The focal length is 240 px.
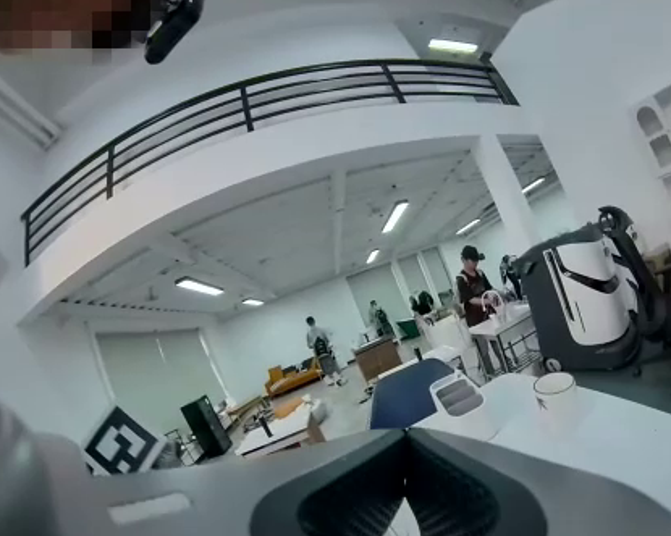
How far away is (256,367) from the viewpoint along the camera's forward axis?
5.611 metres

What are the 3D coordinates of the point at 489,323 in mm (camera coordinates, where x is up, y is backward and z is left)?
(-492, -1904, -1399)

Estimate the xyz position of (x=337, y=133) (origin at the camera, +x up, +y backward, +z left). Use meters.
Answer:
(1.098, -1.959, 0.029)

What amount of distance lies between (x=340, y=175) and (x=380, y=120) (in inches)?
24.64

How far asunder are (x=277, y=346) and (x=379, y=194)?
4.157 metres

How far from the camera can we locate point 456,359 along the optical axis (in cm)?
166.9

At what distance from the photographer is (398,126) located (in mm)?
1989

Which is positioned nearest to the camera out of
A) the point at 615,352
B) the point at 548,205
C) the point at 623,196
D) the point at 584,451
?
the point at 584,451

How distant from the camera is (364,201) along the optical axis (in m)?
3.465

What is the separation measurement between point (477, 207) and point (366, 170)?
3.300 m

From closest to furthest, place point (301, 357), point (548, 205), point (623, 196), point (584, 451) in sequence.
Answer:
point (584, 451), point (623, 196), point (548, 205), point (301, 357)

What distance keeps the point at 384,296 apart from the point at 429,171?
128.40 inches

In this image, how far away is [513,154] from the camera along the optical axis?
2.879 meters

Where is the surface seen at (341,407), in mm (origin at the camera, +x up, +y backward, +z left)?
(-2114, -3399, -9)

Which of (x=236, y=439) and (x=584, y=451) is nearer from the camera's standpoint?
(x=584, y=451)

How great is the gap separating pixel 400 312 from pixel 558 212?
411.2 centimetres

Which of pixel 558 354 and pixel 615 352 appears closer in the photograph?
pixel 615 352

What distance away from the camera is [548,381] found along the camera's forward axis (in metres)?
0.292

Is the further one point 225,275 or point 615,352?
point 225,275

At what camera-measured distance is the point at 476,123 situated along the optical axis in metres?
2.042

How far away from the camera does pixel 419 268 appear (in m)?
5.228

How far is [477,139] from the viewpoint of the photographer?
82.51 inches

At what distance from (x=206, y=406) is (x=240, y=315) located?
7.409 ft
